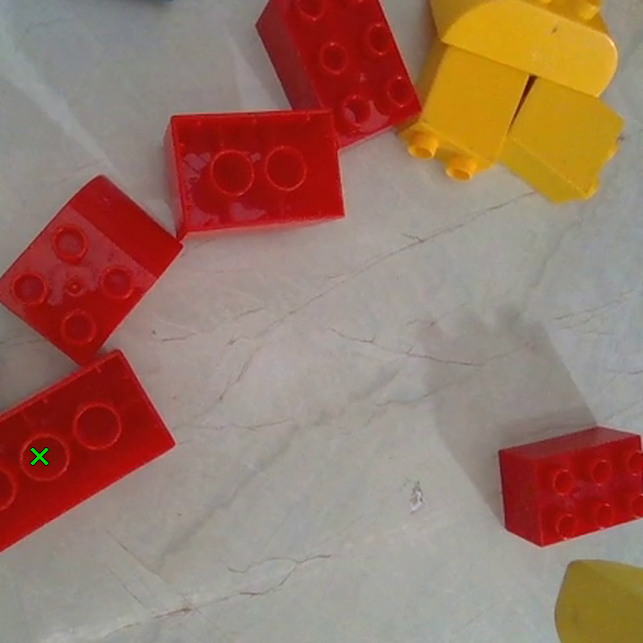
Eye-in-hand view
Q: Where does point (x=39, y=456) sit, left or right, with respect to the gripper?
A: Left
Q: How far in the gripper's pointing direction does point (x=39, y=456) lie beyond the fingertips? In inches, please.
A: 2.6 inches
